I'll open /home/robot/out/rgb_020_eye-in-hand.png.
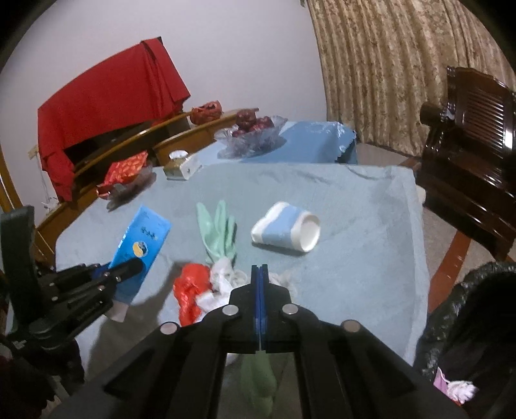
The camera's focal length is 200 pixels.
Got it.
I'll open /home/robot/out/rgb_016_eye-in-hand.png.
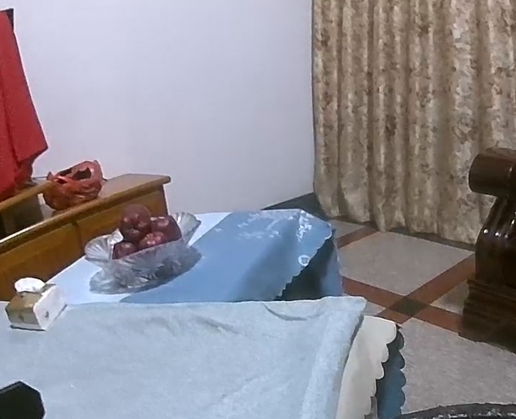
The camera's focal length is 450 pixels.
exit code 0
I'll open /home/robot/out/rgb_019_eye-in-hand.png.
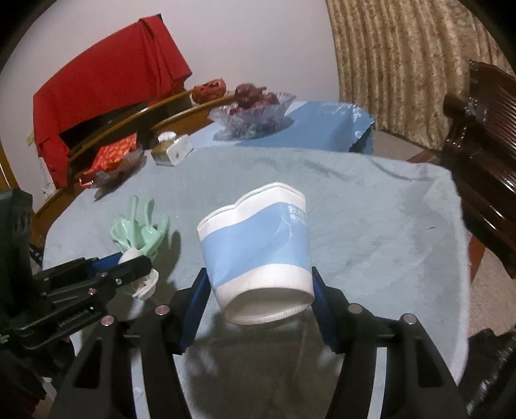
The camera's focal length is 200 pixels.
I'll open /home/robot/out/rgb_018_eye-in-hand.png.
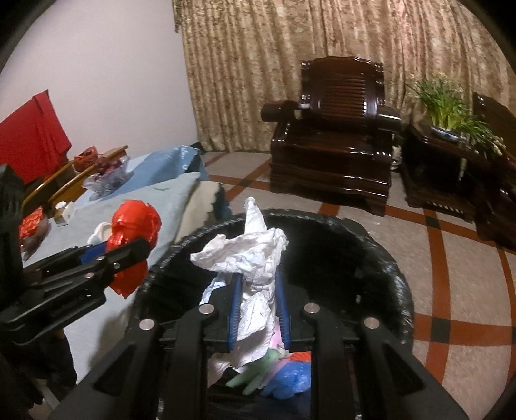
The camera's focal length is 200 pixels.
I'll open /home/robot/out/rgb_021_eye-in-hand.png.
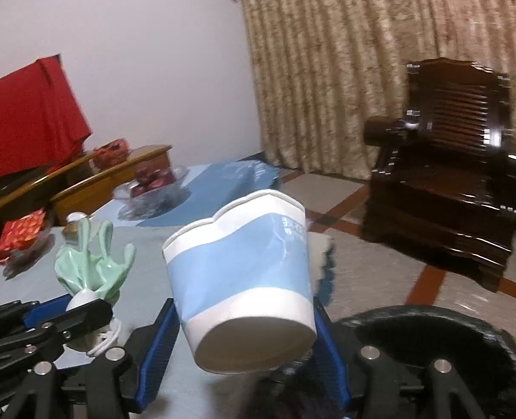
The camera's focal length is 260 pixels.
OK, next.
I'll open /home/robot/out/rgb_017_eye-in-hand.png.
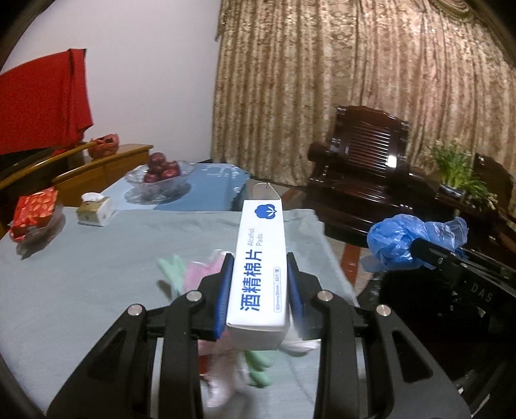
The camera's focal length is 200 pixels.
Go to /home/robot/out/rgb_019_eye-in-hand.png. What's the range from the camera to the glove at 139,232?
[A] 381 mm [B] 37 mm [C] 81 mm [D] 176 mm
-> [D]
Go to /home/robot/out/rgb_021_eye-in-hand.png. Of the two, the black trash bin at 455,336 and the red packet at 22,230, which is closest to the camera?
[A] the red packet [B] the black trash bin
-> [B]
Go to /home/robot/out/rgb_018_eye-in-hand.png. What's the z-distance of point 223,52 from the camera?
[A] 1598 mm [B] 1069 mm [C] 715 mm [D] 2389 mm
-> [A]
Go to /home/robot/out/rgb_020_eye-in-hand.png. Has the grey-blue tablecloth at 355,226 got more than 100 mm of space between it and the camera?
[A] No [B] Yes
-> [B]
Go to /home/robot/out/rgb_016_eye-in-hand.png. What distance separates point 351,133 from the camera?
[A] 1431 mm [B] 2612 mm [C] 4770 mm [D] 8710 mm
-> [B]
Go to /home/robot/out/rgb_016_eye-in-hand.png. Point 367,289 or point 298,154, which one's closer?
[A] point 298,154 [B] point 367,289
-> [B]
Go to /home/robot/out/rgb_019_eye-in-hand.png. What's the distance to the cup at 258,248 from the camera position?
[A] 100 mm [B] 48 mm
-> [A]
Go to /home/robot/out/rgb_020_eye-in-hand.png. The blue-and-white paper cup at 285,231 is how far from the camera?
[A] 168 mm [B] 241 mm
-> [B]
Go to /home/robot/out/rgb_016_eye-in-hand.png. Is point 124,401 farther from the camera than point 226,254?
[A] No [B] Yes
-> [A]
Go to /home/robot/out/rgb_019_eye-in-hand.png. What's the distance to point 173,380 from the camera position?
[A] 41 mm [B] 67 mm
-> [A]
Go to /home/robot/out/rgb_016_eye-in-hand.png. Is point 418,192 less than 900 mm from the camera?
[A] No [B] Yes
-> [A]
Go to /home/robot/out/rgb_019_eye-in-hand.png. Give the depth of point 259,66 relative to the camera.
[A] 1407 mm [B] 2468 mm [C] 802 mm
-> [A]
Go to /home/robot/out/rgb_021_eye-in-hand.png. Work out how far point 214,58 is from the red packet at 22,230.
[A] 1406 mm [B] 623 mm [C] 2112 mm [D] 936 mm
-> [C]
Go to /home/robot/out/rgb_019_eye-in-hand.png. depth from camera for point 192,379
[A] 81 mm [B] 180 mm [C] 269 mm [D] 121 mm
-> [D]
